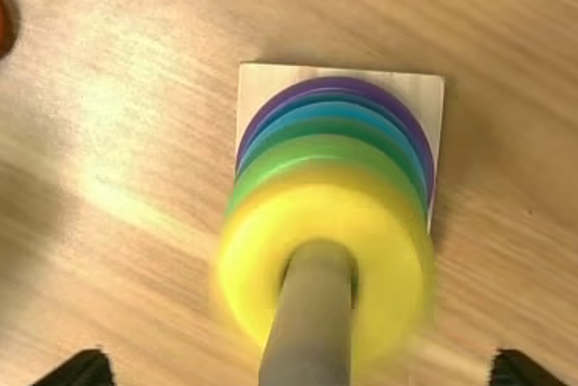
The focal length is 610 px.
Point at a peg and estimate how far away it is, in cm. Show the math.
Location: (314, 333)
Edge pixels: (271, 330), (351, 334)
Size in the image = sqrt((351 - 271)^2 + (334 - 330)^2) = 80 px
True size ≈ 1.4 cm
Depth = focal length * true size / size in the image = 610 * 1.4 / 80 = 10.7 cm
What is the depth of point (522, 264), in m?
0.274
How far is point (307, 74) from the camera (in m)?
0.246
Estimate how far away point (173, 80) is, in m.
0.271
